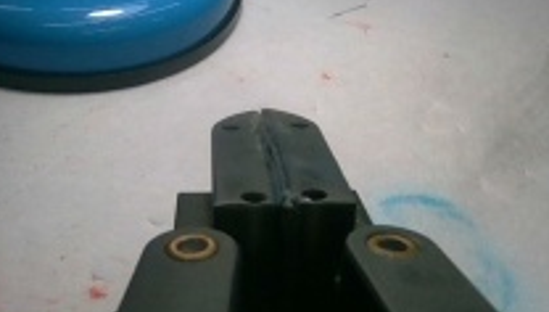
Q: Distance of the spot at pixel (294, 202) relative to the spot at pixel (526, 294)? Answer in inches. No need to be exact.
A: 5 inches
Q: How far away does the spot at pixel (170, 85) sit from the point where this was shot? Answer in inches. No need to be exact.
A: 8 inches
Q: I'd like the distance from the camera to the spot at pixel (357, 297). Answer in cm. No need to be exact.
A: 8 centimetres
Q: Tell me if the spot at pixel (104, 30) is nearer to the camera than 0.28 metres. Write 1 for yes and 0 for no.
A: 1
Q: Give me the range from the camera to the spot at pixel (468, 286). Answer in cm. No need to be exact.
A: 7 centimetres
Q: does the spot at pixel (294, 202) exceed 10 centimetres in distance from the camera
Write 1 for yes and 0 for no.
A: 0
